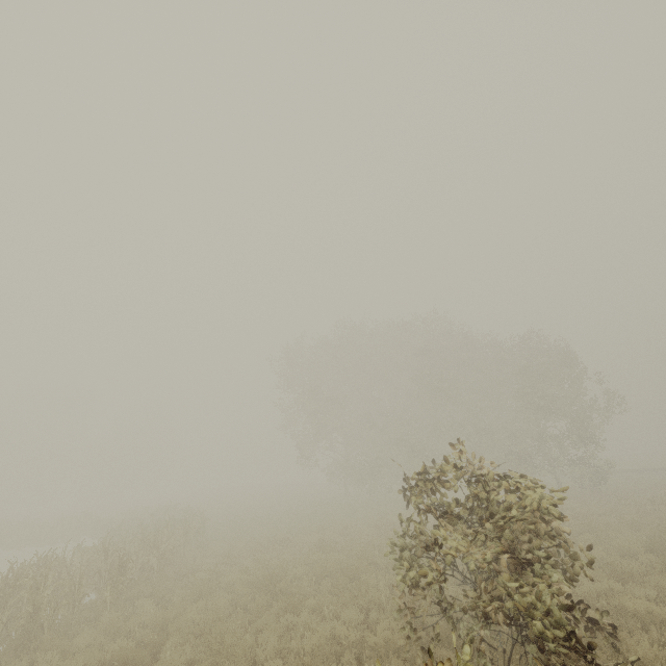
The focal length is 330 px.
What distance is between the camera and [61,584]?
379 inches

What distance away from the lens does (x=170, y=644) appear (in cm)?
711

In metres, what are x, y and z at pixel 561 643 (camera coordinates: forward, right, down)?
(4.08, 2.80, 3.81)

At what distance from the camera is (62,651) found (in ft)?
24.1

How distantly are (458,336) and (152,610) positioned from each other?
96.7 feet

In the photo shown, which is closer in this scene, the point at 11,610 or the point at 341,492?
the point at 11,610

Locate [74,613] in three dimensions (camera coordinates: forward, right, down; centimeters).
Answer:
(941, -731, 793)

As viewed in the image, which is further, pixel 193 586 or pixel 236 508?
pixel 236 508

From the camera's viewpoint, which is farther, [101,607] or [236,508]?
[236,508]

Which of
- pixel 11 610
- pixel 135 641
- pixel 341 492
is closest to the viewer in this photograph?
pixel 135 641

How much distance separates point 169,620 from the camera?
847cm

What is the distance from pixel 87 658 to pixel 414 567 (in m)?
6.80

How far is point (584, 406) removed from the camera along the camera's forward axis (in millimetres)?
23594

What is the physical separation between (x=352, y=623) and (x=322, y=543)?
7.57m

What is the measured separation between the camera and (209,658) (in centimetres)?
651

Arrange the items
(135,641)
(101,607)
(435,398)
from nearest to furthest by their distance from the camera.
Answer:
1. (135,641)
2. (101,607)
3. (435,398)

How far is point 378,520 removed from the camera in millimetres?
18875

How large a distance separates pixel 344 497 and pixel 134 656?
86.6 ft

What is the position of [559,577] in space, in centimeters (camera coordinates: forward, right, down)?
(458, 311, 335)
